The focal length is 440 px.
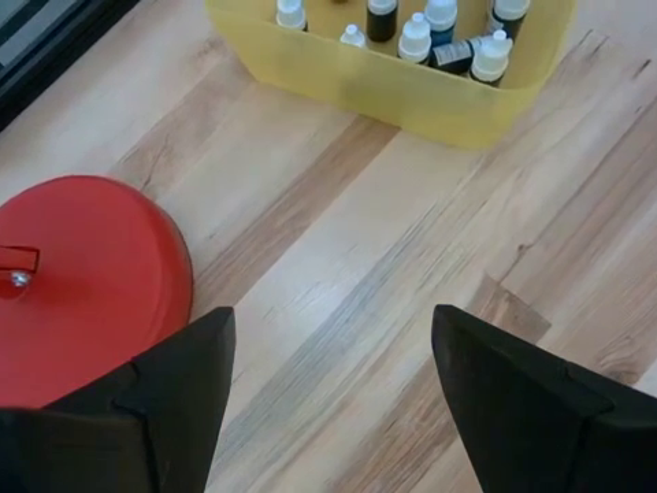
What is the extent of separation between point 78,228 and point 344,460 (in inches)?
7.66

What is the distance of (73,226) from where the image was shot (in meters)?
0.247

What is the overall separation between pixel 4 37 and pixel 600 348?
1.457ft

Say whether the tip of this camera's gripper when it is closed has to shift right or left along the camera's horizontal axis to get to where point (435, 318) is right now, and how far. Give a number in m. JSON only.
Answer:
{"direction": "right", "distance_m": 0.023}

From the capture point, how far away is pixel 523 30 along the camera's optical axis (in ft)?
0.939

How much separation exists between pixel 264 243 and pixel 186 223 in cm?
5.2

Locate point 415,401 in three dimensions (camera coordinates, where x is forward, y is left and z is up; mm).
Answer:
(228, -44, -79)

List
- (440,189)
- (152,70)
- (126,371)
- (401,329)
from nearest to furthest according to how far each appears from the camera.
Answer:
(126,371)
(401,329)
(440,189)
(152,70)

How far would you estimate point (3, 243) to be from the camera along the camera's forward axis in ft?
0.813

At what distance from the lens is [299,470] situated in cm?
22.4

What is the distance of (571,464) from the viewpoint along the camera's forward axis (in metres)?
0.062

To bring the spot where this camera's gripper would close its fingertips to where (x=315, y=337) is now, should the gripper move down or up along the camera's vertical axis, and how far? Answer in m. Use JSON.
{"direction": "down", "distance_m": 0.030}

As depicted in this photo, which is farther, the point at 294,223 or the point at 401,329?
the point at 294,223

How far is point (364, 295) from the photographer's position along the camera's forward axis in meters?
0.247

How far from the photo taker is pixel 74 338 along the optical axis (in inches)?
8.89

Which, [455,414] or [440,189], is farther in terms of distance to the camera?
[440,189]

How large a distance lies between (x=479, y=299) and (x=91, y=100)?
29.0 centimetres

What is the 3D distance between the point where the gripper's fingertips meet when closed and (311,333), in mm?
137

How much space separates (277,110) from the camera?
28.7 cm

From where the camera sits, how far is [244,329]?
0.247 meters

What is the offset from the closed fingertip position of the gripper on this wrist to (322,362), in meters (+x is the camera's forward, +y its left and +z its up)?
(0.128, 0.005, -0.042)

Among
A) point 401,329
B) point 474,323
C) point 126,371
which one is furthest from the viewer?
point 401,329

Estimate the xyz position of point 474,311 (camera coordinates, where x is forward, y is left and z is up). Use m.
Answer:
(0.239, -0.076, -0.034)

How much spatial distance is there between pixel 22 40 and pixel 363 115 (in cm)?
26.6

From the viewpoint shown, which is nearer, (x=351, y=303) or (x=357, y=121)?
(x=351, y=303)

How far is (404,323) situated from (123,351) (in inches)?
5.84

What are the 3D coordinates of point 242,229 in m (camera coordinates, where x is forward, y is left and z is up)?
(0.265, 0.052, 0.010)
